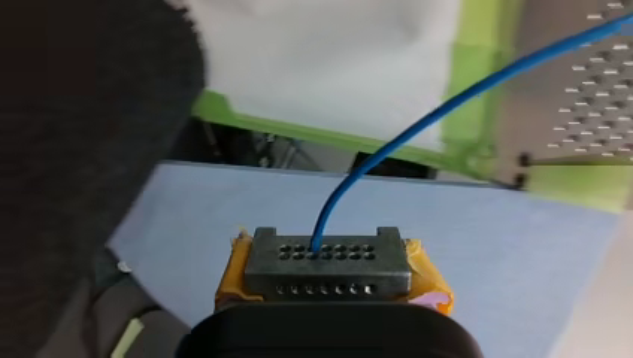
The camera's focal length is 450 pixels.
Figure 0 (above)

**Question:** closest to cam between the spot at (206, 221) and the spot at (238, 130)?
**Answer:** The spot at (206, 221) is closer to the camera.

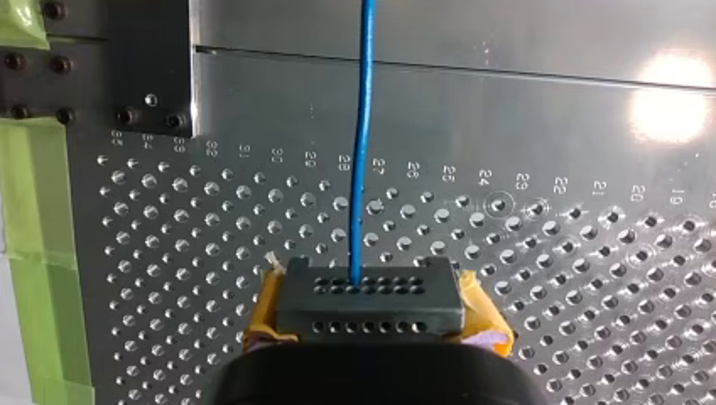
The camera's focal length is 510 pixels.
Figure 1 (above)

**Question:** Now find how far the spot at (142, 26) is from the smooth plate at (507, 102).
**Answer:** The distance is about 20.4 cm.

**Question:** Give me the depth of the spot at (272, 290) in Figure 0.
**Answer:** Roughly 11.2 cm.

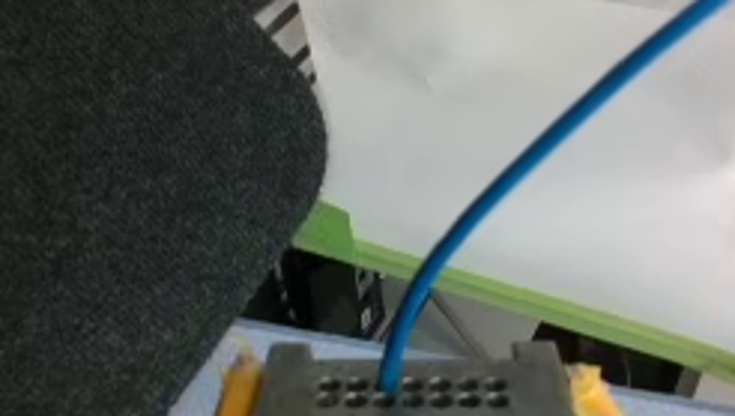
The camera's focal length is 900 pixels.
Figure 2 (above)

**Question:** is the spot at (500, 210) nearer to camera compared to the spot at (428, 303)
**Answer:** Yes

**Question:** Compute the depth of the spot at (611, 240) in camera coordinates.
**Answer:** It's roughly 45.7 cm from the lens.

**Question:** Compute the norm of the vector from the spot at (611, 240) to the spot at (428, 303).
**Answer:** Looks like 71.7 cm.

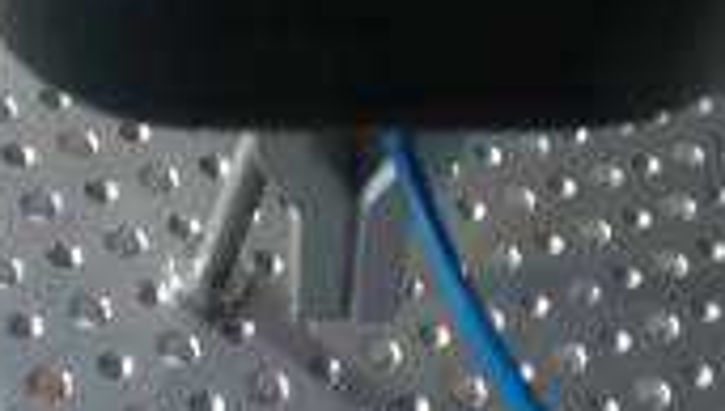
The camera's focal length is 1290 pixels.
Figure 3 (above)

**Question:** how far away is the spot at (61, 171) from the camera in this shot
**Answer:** Its depth is about 28.1 cm.

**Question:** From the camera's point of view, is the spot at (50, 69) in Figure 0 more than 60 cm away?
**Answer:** No

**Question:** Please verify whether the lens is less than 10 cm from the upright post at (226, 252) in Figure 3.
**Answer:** No

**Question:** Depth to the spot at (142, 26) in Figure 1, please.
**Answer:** I'd estimate 28.4 cm.

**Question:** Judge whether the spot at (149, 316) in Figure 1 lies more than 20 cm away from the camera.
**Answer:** Yes

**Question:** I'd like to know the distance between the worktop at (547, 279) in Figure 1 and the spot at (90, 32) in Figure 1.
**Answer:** My estimate is 29.9 cm.

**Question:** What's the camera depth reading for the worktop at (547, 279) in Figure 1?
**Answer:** 29.5 cm.

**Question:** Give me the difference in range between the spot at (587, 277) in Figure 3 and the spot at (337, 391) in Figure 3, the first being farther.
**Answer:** By about 4.1 cm.

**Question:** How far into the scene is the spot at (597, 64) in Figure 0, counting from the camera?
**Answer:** Approximately 30.7 cm.

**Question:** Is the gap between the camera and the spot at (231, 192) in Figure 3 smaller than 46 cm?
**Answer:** Yes

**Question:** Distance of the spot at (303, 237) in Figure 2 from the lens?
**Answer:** Looks like 60.8 cm.

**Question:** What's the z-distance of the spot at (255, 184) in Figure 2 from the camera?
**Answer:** That's 49.4 cm.

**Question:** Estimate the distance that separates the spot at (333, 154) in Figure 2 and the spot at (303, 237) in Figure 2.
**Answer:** approx 8.6 cm

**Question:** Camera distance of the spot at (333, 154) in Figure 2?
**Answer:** It's about 54.4 cm away.

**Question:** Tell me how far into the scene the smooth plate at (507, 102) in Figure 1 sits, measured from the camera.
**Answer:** 27.0 cm.

